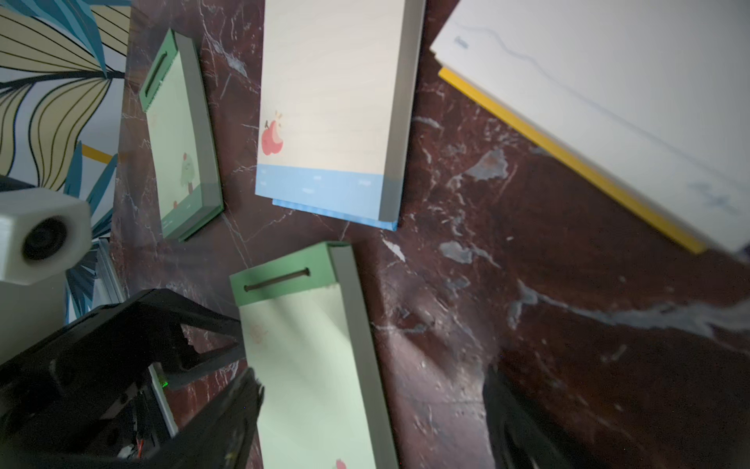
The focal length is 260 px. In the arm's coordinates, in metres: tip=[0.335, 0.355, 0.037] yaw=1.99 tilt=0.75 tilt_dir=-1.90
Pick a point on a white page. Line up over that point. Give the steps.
White page: at (626, 77)
Going straight down, the gripper lands at: (404, 353)
Error right in the picture ≈ 0.069 m
Error up in the picture ≈ 0.085 m
Picture right, in the arm's axes = (cos(yaw), sin(yaw)) = (cos(1.99), sin(1.99)) = (-0.407, 0.913)
Picture up, in the arm's axes = (-sin(yaw), cos(yaw)) = (-0.913, -0.407)
Move = error right × picture right + error up × picture up = 0.069 × (-0.407, 0.913) + 0.085 × (-0.913, -0.407) = (-0.106, 0.028) m
Target = tip + move = (0.335, 0.355) + (-0.106, 0.028) = (0.229, 0.383) m
Distance to move = √((-0.106)² + 0.028²) = 0.110 m
Lined up to begin with (within 0.02 m)? 0.110 ≥ 0.02, so no
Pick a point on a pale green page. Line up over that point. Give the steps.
Pale green page: at (313, 432)
Going straight down, the gripper lands at: (404, 353)
Error right in the picture ≈ -0.044 m
Error up in the picture ≈ -0.043 m
Picture right, in the arm's axes = (cos(yaw), sin(yaw)) = (cos(1.99), sin(1.99)) = (-0.407, 0.913)
Picture up, in the arm's axes = (-sin(yaw), cos(yaw)) = (-0.913, -0.407)
Move = error right × picture right + error up × picture up = -0.044 × (-0.407, 0.913) + (-0.043) × (-0.913, -0.407) = (0.057, -0.023) m
Target = tip + move = (0.335, 0.355) + (0.057, -0.023) = (0.392, 0.332) m
Distance to move = √(0.057² + (-0.023)²) = 0.061 m
Lined up to begin with (within 0.02 m)? 0.061 ≥ 0.02, so no
